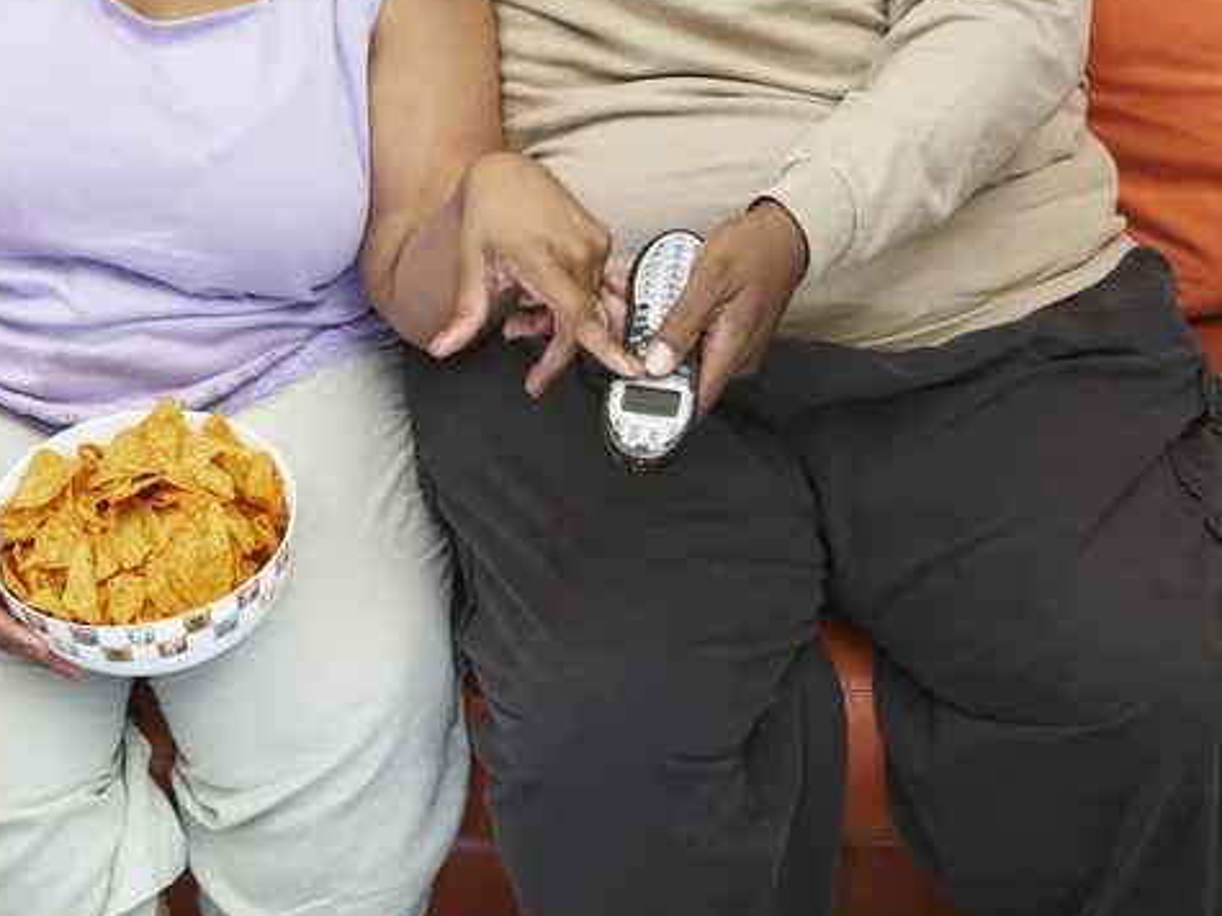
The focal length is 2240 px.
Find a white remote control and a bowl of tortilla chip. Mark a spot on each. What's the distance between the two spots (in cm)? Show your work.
White remote control: pixel (649, 397), depth ≈ 167.5 cm
Bowl of tortilla chip: pixel (145, 539), depth ≈ 167.6 cm
Offset across the image ≈ 39.2 cm
Depth offset = 167.6 − 167.5 = 0.1 cm
Total distance = √(offset across the image² + depth offset²) = √(39.2² + 0.1²) = 39.2 cm
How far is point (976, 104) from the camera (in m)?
1.801
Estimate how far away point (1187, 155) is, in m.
2.152
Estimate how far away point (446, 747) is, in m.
1.824
